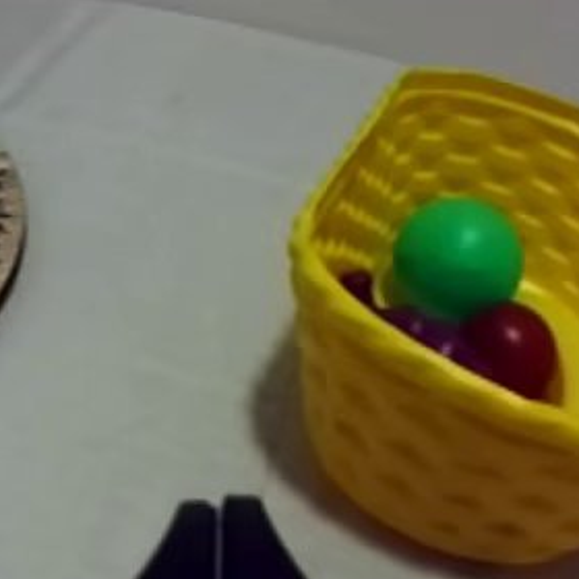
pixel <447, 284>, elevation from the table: 4 centimeters
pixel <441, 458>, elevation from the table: 7 centimeters
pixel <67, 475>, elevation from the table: 0 centimeters
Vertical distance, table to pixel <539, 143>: 8 centimeters
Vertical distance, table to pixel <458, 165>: 6 centimeters
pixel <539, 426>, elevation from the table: 10 centimeters
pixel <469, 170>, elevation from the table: 6 centimeters
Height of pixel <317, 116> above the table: 0 centimeters
